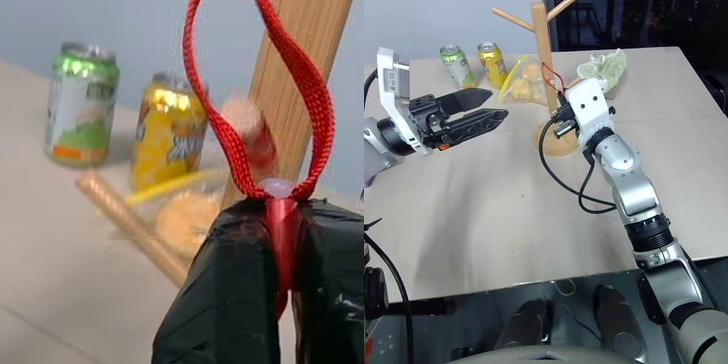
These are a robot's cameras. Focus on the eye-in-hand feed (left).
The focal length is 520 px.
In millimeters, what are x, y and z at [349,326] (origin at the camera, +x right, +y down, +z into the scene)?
(20, 17, 60)

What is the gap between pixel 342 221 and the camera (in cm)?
8.4

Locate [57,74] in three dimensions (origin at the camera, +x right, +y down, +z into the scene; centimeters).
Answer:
(-11.5, -10.0, 48.5)

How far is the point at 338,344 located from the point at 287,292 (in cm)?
2.3

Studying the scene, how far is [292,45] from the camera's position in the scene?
97 mm

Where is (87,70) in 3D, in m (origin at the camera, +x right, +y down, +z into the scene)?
(-0.086, -0.103, 0.482)

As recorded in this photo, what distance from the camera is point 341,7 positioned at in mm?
150

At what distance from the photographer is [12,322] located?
0.992ft

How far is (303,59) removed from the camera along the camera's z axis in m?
0.097

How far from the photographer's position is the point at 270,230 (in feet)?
0.289

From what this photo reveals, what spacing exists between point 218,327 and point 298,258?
2.4 cm

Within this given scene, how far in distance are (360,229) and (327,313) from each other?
0.071 feet

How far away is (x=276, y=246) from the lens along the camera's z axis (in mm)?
87

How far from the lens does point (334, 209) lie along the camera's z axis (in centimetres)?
8.9

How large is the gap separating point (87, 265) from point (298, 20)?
259 mm

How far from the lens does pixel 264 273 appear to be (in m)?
0.069

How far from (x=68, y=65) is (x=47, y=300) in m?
0.239
